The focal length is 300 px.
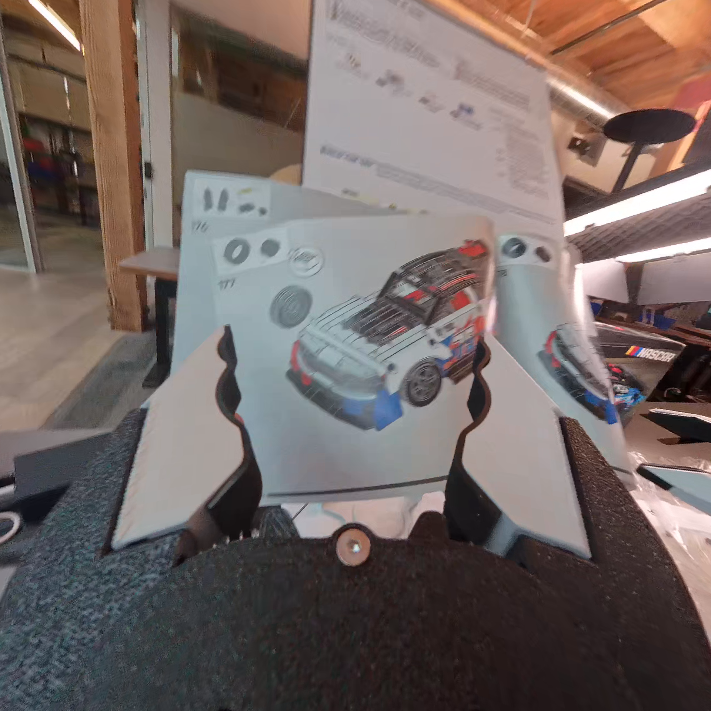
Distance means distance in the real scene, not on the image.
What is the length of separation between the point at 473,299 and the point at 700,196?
304 mm

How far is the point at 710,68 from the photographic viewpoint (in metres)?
2.852

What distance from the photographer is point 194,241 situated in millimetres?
209

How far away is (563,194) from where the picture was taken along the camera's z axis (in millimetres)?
4145

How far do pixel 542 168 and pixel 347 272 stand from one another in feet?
0.931

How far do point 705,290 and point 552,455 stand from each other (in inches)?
24.41

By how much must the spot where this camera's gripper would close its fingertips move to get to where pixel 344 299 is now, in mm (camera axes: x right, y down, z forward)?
(-8, -25, 53)

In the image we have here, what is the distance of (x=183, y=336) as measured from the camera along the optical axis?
208 mm

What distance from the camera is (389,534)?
1.120 ft

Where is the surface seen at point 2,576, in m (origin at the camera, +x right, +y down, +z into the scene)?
(-0.287, 0.179, 0.242)

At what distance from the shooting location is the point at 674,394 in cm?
314.9

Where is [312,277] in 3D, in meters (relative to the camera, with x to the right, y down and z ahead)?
(-0.030, -0.055, 0.208)

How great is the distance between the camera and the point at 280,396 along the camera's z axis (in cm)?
19.4

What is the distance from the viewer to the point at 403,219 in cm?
22.2

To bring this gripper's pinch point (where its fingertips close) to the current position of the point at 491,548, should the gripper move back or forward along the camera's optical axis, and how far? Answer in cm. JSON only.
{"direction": "back", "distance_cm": 8.8}

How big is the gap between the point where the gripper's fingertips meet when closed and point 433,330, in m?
0.079

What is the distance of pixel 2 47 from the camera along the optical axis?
2.228m

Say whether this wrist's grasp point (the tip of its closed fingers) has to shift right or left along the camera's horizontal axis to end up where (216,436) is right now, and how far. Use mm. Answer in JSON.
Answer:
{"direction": "left", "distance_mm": 36}

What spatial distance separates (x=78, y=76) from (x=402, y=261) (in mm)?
4689

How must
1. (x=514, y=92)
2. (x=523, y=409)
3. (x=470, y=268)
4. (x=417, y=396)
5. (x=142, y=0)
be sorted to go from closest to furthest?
(x=523, y=409), (x=417, y=396), (x=470, y=268), (x=514, y=92), (x=142, y=0)

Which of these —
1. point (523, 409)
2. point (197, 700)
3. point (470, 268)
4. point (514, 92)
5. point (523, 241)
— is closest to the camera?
point (197, 700)

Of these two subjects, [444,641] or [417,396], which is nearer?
[444,641]

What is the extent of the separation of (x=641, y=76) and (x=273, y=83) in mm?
4018

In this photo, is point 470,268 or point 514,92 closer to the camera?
point 470,268

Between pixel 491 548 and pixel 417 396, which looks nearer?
pixel 491 548

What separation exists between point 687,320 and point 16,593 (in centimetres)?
639.8

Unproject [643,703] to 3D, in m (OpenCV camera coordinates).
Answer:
(0.038, 0.046, 0.040)
